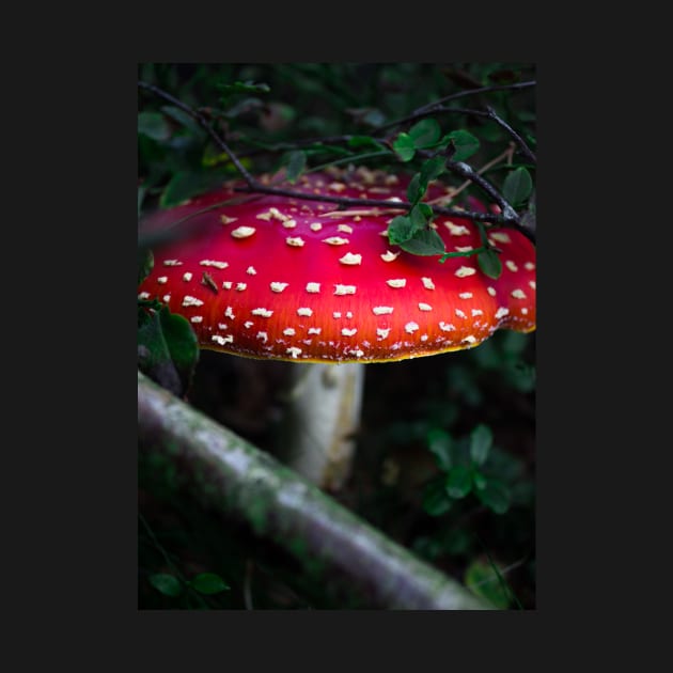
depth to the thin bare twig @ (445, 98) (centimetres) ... 37.4
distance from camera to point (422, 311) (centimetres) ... 33.8
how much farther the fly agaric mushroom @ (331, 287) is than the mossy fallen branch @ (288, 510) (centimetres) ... 4.5
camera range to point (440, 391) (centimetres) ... 53.9
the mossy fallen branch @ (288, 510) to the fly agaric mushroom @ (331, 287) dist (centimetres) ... 8.4
